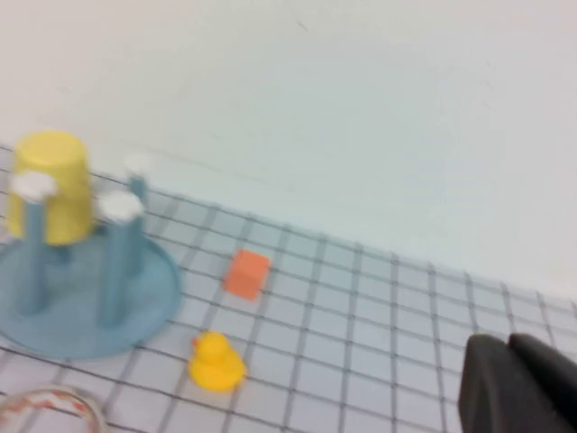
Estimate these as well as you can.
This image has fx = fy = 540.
The photo places the duck at a depth of 18 inches.
